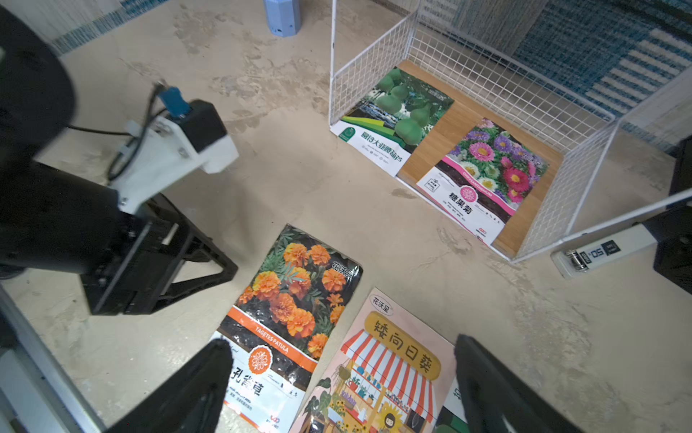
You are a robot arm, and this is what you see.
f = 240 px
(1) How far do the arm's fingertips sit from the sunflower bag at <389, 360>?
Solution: 19.5 cm
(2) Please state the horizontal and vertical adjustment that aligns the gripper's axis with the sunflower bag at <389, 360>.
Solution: right by 5.0 cm / down by 15.7 cm
